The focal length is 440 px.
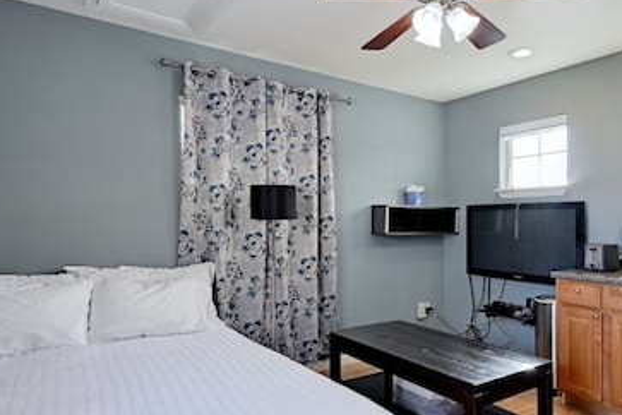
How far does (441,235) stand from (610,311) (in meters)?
1.91

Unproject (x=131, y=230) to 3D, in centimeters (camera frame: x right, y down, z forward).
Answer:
(-117, 16, 294)

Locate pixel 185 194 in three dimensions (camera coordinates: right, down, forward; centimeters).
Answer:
(-85, -8, 306)

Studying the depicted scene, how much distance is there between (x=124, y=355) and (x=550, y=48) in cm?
333

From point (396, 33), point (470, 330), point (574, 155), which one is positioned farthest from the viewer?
point (470, 330)

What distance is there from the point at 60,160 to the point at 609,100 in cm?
380

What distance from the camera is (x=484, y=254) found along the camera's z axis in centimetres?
400

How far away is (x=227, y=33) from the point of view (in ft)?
9.82

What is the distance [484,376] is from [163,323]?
1.72 meters

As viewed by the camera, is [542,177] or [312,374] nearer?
[312,374]

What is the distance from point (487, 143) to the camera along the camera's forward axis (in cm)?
413

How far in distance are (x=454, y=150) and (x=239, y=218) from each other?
2.42 metres

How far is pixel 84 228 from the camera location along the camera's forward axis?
281 centimetres

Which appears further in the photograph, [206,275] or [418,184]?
[418,184]

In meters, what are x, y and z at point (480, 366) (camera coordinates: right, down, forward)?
(0.92, 0.85, 2.30)

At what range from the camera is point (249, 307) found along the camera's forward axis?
327cm

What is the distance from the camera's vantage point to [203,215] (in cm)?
315

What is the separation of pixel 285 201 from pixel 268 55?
3.84 ft

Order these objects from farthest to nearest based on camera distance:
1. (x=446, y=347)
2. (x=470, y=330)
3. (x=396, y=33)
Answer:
1. (x=470, y=330)
2. (x=446, y=347)
3. (x=396, y=33)

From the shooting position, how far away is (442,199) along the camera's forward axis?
14.8ft

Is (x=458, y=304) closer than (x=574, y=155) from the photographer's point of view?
No

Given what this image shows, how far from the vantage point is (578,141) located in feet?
11.2

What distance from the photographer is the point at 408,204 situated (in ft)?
13.7
